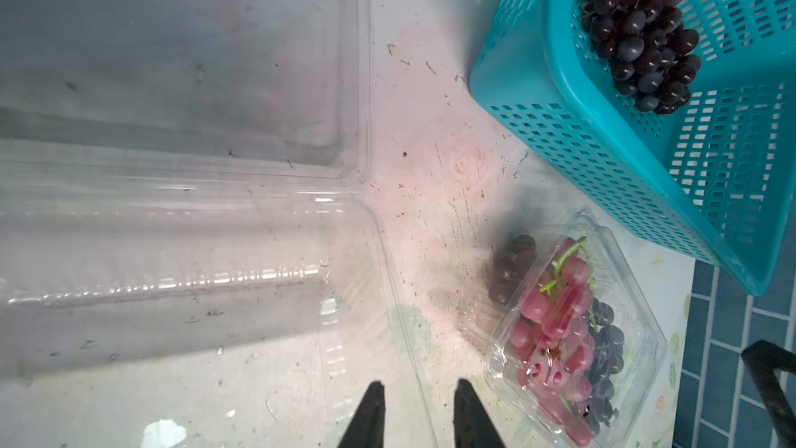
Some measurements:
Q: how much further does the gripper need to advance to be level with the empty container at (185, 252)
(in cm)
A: About 6.5 centimetres along the axis.
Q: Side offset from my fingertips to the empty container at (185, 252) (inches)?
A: I'd say 4.7 inches to the left.
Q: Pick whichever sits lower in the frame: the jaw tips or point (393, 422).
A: Point (393, 422) is lower in the frame.
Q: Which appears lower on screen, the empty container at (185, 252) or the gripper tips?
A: In the photo, the gripper tips appear lower than the empty container at (185, 252).
